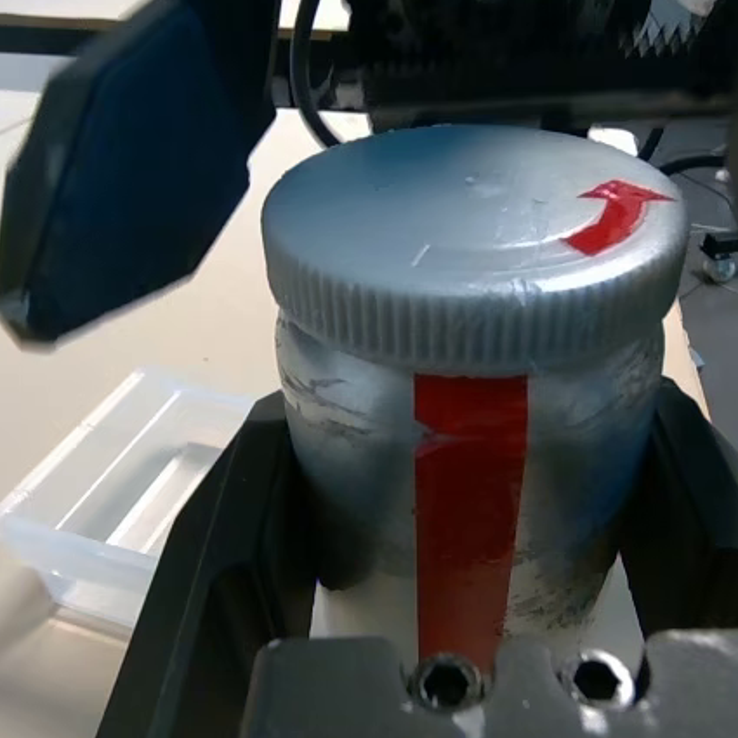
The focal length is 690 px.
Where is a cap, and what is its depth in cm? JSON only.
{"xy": [469, 250], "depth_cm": 7.7}
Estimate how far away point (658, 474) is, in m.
0.10
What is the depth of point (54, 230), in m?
0.07
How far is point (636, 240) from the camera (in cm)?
7.9
